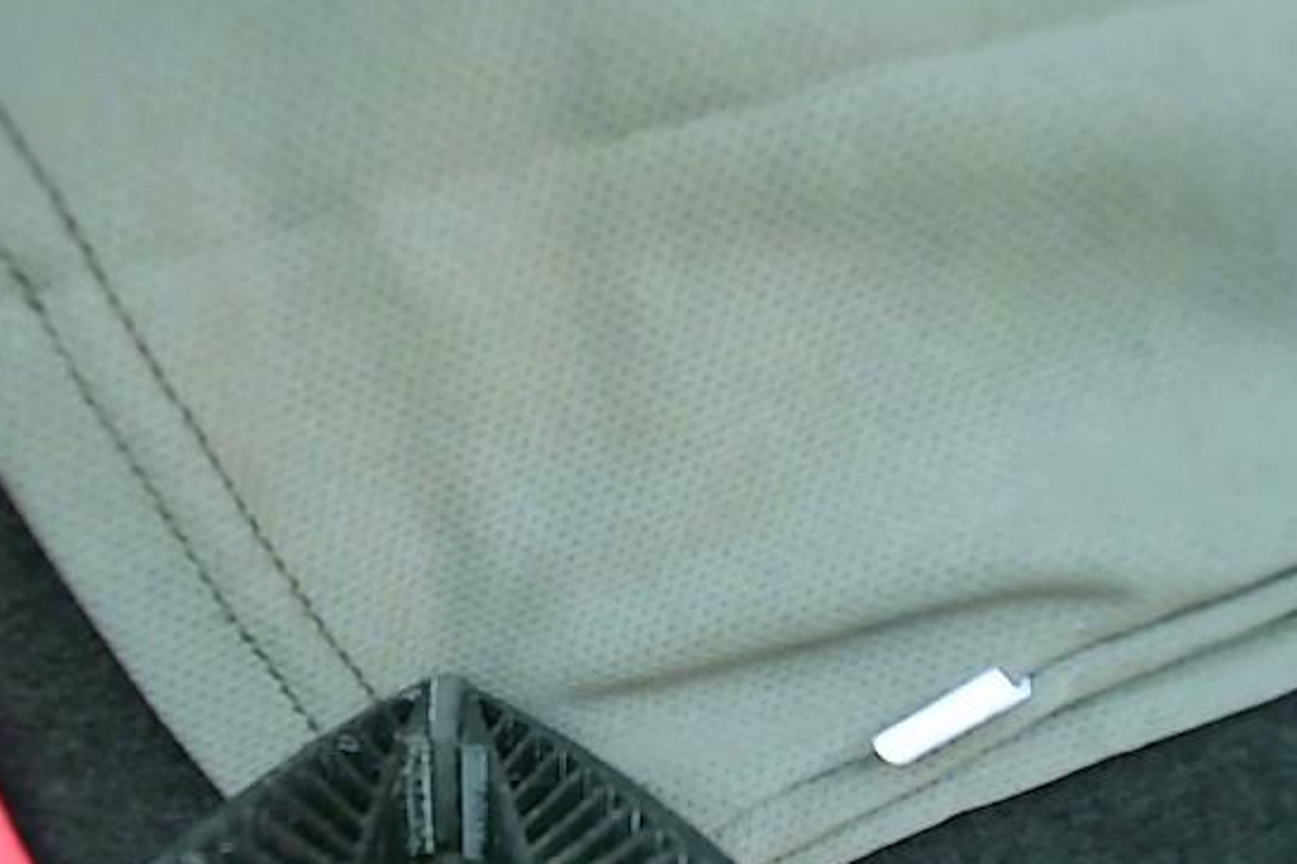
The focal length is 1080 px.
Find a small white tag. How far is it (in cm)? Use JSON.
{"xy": [953, 717], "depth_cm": 14.6}
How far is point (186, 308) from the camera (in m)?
0.136
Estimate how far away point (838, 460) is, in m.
0.143
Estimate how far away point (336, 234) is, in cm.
13.7
